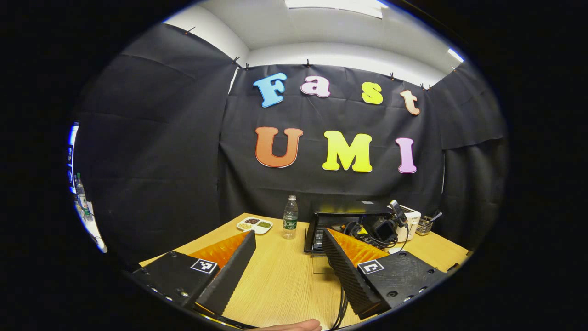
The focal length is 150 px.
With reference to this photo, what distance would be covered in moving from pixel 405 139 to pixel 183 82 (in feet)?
5.061

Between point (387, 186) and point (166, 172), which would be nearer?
point (166, 172)

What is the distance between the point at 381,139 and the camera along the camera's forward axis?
89.1 cm

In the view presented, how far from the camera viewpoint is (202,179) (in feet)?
2.595

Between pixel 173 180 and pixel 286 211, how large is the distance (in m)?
0.642

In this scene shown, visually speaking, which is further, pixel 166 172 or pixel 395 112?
pixel 395 112

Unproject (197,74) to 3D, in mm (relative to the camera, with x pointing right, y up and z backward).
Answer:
(-615, 696, -613)

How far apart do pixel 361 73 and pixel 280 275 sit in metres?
1.582

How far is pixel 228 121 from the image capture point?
0.924 m

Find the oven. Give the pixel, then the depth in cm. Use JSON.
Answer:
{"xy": [344, 214], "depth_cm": 42.9}

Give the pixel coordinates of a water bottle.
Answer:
(289, 223)

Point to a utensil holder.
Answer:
(425, 225)

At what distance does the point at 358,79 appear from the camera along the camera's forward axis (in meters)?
0.931

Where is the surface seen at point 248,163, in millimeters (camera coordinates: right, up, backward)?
(-289, 35, -944)

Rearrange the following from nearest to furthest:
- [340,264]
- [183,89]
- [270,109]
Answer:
[340,264]
[183,89]
[270,109]

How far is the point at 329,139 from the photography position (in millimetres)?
937

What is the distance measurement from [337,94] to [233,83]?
835mm

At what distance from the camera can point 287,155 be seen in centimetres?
95.0

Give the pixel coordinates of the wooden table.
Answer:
(284, 285)

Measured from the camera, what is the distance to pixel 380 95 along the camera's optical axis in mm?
920

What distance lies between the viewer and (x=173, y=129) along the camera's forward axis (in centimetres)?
58.1

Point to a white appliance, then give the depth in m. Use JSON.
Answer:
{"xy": [410, 215], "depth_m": 0.430}
